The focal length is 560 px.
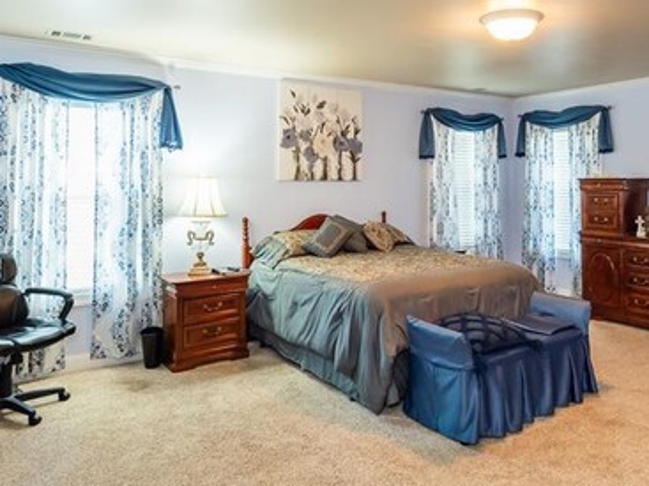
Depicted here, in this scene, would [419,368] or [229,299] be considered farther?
[229,299]

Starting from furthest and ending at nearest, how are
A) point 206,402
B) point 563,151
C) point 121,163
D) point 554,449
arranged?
point 563,151 → point 121,163 → point 206,402 → point 554,449

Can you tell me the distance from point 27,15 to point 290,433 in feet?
9.93

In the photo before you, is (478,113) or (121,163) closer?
(121,163)

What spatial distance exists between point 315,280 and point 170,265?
5.06 ft

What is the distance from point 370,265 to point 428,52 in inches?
70.4

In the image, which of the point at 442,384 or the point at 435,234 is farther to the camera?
the point at 435,234

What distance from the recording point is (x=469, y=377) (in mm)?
3091

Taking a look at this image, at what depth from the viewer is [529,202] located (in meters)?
6.57

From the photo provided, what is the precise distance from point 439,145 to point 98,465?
4.59 metres

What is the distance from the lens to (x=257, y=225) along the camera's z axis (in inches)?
216

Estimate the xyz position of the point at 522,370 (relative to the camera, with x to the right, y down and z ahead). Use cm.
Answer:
(118, 75, 328)

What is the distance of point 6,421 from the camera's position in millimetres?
3847

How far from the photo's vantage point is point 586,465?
2770 mm

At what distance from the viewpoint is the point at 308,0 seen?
126 inches

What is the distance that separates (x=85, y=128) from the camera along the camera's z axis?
467cm

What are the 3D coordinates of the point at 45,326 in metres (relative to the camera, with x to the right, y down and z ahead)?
(-1.80, 0.53, 4.10)

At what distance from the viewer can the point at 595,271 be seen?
557 centimetres

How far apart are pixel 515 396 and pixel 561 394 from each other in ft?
1.53

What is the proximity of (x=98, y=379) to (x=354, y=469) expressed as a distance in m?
2.41

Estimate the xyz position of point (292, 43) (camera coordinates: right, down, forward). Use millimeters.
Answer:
(-232, -1518, 4242)

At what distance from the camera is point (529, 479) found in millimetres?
2695

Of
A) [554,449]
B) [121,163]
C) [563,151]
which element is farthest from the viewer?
[563,151]
